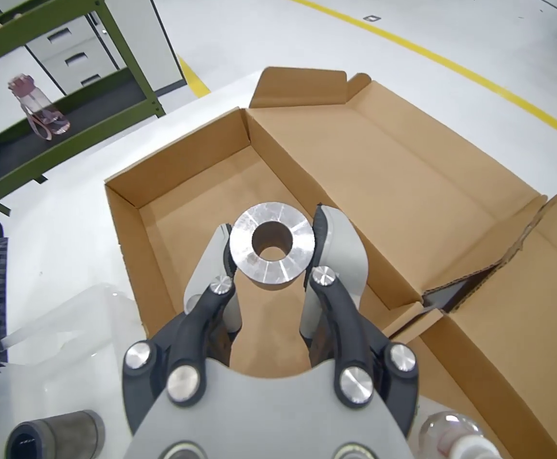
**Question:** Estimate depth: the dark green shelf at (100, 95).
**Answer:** It's about 34.9 in away.

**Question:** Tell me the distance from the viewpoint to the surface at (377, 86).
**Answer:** 15.4 in, roughly.

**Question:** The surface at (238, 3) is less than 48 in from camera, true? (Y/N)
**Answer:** N

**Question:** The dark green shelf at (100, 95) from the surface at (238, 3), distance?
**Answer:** I'd say 92.1 in.

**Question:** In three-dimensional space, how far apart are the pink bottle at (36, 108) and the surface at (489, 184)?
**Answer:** About 50.8 in.

